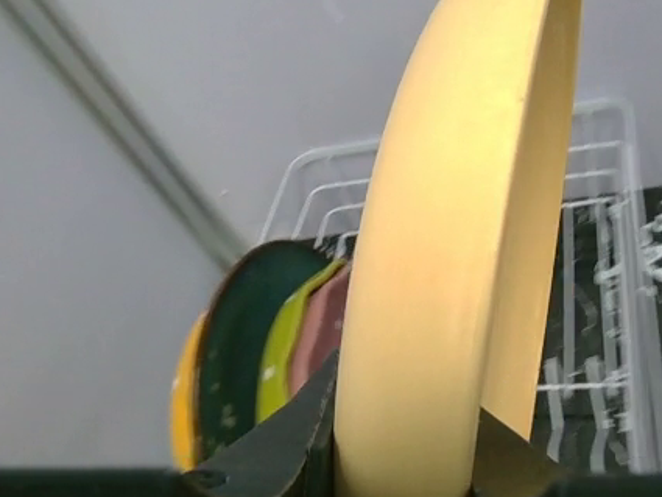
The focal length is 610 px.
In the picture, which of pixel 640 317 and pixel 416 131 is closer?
pixel 416 131

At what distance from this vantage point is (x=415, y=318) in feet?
0.23

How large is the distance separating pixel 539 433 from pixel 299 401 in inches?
15.09

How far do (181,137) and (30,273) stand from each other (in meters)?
0.20

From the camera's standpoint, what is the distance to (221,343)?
35.0 centimetres

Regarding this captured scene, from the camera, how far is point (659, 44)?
1.454 ft

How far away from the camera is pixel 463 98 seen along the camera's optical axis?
76 millimetres

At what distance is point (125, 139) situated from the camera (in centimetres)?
59.3

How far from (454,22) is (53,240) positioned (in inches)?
19.67

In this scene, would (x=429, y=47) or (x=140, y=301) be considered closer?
(x=429, y=47)

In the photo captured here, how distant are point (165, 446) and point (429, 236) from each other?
1.902 feet

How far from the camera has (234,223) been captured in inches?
27.57

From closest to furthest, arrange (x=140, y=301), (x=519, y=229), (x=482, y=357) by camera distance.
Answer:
(x=482, y=357) → (x=519, y=229) → (x=140, y=301)

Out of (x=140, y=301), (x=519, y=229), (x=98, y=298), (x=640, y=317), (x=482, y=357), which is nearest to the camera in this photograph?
(x=482, y=357)

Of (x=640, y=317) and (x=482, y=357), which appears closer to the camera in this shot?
(x=482, y=357)

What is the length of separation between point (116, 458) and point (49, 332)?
0.415ft

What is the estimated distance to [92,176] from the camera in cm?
56.7

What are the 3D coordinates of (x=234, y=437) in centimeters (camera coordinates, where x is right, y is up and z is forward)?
(-5.6, -11.2, 36.0)

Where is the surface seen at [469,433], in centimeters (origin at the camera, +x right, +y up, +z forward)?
(1.6, -2.1, 6.6)

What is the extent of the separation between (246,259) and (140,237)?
0.905ft

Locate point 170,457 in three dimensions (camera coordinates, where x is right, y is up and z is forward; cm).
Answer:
(-15.4, -20.2, 59.1)

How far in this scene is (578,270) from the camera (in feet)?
1.70

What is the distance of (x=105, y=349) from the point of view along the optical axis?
0.55 m
